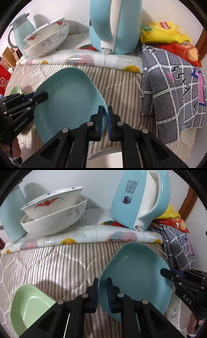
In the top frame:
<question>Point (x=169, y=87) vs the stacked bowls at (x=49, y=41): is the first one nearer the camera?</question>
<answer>Yes</answer>
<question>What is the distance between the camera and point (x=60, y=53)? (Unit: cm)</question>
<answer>18.8 cm</answer>
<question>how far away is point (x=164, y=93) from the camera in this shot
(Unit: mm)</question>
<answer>94 mm</answer>
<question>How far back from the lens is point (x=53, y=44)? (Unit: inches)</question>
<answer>6.9 in</answer>
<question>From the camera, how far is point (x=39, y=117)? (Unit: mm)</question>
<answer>119 mm</answer>
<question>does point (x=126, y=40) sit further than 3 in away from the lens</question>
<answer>Yes</answer>
